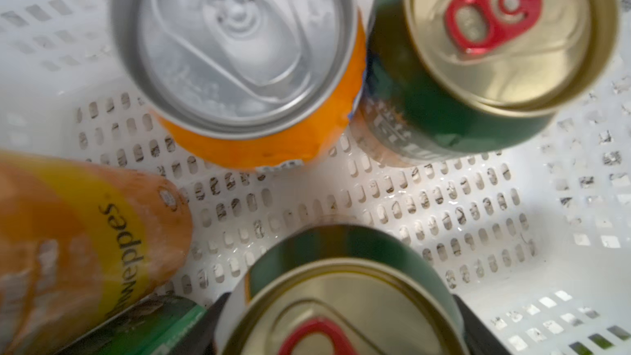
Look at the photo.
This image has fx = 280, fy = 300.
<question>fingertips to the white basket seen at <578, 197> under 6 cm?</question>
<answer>no</answer>
